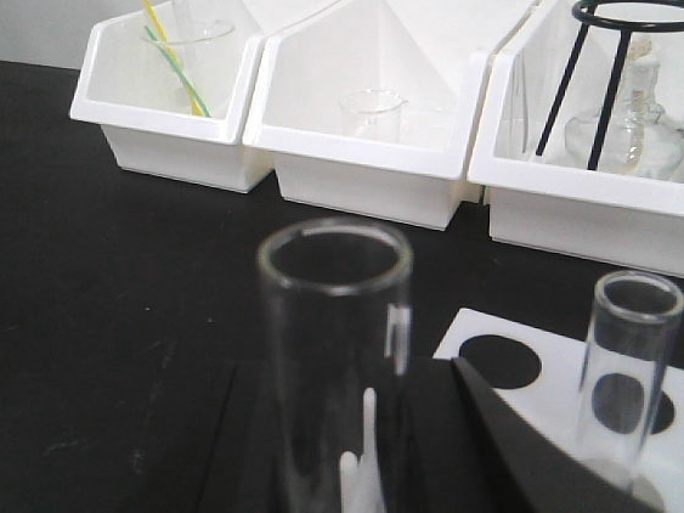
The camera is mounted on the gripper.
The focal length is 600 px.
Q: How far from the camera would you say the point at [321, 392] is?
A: I'd say 91 mm.
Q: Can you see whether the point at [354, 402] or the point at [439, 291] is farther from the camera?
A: The point at [439, 291].
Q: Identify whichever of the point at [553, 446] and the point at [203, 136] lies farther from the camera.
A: That would be the point at [203, 136].
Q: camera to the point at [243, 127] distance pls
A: The point at [243, 127] sits about 413 mm away.
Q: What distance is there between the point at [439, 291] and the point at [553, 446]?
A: It's about 273 mm.
